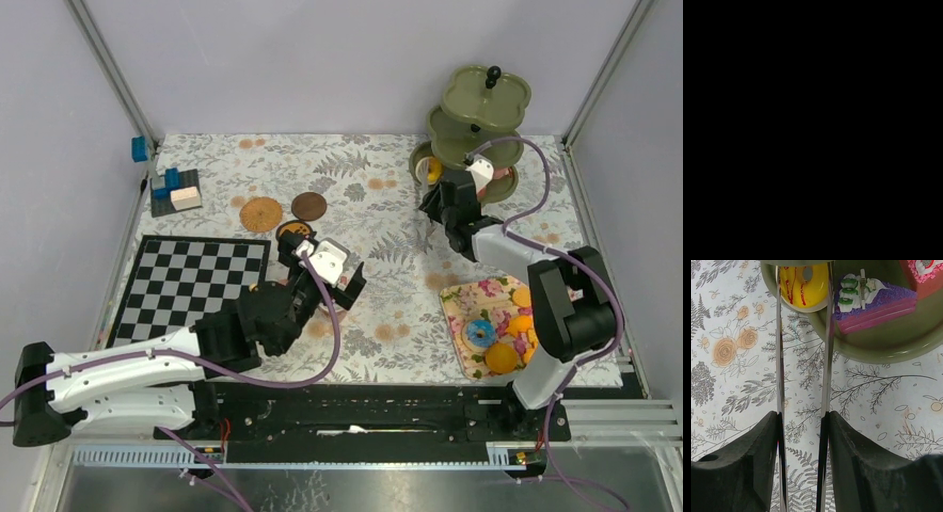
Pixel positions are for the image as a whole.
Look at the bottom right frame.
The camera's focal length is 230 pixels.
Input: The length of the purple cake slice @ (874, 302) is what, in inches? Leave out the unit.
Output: 2.4
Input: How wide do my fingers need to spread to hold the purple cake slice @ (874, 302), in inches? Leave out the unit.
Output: 1.6
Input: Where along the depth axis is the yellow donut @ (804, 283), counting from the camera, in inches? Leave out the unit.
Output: 7.1
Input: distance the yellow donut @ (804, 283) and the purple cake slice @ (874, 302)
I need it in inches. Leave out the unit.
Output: 2.4
